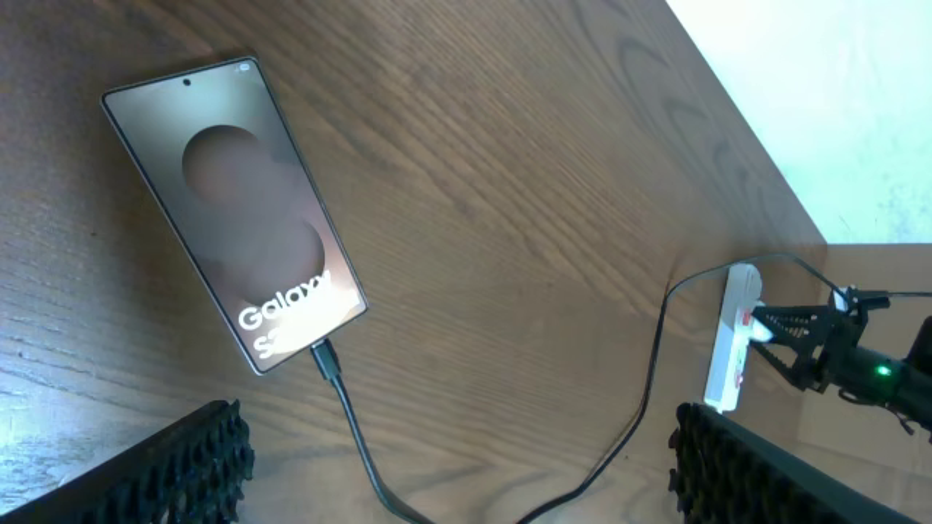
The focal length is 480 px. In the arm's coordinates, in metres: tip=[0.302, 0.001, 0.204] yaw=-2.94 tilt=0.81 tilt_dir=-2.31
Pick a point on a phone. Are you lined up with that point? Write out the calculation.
Phone: at (195, 118)
Spot straight below the gripper: (220, 319)
Gap right in the picture ≈ -0.012 m
Gap up in the picture ≈ 0.103 m
Picture right, in the arm's axes = (cos(yaw), sin(yaw)) = (cos(-2.94), sin(-2.94)) = (-0.980, -0.200)
Picture up, in the arm's axes = (-sin(yaw), cos(yaw)) = (0.200, -0.980)
Move = gap right × picture right + gap up × picture up = -0.012 × (-0.980, -0.200) + 0.103 × (0.200, -0.980) = (0.032, -0.099) m
Goal = tip + move = (0.302, 0.001) + (0.032, -0.099) = (0.334, -0.098) m
Distance to move = √(0.032² + (-0.099)²) = 0.104 m
Lined up (within 0.02 m)? 0.104 ≥ 0.02, so no
